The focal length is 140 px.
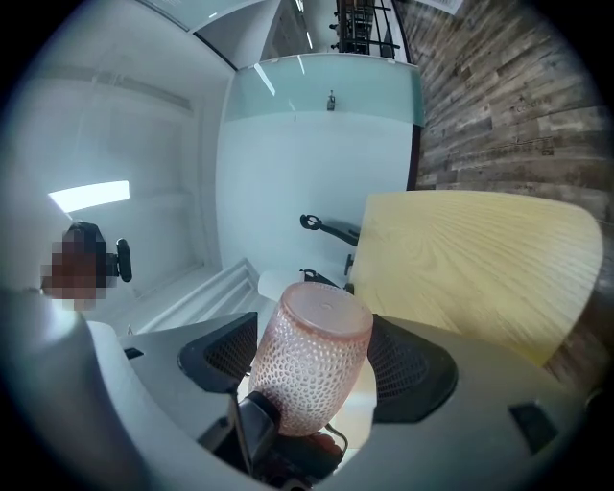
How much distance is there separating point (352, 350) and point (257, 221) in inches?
72.92

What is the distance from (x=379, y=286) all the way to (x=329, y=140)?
1.554m

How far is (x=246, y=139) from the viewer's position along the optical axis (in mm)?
1454

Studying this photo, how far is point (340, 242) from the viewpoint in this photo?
162.6cm

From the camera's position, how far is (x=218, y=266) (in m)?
2.241

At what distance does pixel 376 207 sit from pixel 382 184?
1215 millimetres

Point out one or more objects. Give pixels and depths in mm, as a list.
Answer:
- cup [312, 369]: 59 mm

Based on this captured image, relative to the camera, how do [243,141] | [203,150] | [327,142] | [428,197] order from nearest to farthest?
[428,197] < [327,142] < [243,141] < [203,150]

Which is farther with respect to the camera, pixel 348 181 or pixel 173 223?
pixel 173 223

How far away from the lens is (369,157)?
1283mm

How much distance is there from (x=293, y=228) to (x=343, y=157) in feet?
3.149

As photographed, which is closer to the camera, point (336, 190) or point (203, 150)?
point (336, 190)

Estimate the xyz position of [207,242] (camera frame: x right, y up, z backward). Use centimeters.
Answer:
(-169.8, 5.1, -217.7)

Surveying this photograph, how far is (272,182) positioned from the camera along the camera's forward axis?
5.148 feet

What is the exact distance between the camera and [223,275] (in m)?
1.554

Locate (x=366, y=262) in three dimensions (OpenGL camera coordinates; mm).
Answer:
(180, -52, -422)

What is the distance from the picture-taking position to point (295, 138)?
4.473ft

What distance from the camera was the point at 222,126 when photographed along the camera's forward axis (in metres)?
1.439
